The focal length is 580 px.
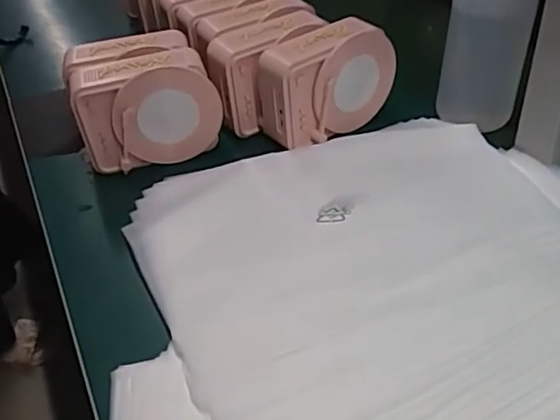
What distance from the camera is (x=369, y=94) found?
1.883ft

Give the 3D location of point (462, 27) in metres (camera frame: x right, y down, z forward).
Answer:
(0.168, -0.169, 0.532)

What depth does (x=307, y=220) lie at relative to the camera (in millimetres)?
482

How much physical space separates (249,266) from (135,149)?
0.194 metres

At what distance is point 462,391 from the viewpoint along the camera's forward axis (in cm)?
32.3

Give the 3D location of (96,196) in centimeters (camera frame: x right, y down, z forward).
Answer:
(-17.7, -1.3, 55.4)

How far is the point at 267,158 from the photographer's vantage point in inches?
22.25

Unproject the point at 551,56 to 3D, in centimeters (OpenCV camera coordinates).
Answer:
(21.4, -12.1, 45.4)

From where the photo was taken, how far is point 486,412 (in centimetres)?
30.6

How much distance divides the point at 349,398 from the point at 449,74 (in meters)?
0.359

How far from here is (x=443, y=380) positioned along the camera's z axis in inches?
13.11

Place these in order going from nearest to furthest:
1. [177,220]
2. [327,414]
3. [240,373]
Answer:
1. [327,414]
2. [240,373]
3. [177,220]

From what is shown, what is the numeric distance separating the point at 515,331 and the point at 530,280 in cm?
5.3

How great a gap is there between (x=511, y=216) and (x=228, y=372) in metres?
0.253

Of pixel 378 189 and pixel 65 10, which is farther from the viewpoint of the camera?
pixel 65 10

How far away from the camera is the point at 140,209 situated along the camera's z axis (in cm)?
52.7

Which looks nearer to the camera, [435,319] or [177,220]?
[435,319]

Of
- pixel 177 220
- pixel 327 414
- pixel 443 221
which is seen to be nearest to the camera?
pixel 327 414

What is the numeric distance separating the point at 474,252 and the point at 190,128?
0.949 feet

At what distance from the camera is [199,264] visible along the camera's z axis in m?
0.449

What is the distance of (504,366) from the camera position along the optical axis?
0.332 m

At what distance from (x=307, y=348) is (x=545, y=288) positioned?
0.162 m

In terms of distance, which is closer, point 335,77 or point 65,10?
point 335,77
